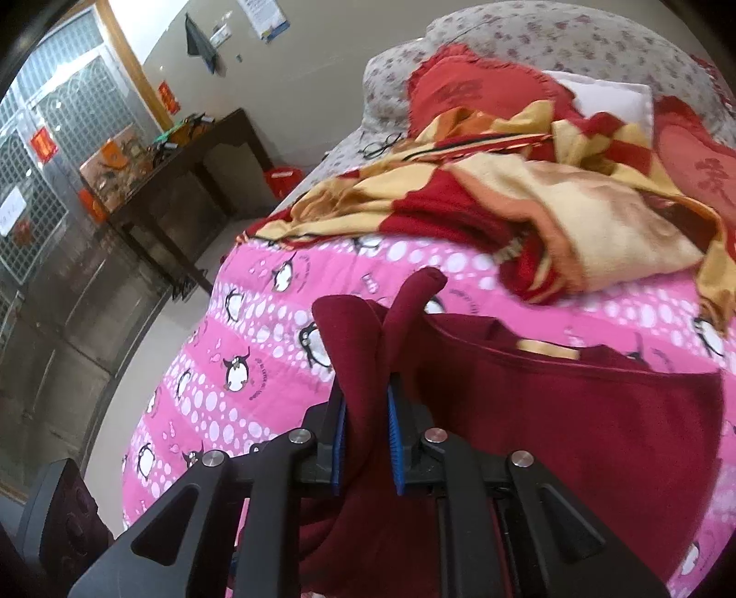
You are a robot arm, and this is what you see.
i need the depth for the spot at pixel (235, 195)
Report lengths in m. approx. 1.949 meters
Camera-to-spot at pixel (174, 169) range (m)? approx. 1.069 meters
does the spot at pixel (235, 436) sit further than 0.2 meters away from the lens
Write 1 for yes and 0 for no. 1
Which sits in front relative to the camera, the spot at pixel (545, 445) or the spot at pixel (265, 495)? the spot at pixel (265, 495)
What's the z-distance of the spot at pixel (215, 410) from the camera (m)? approx. 0.286 meters
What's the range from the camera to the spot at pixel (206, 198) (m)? approx. 1.979 meters
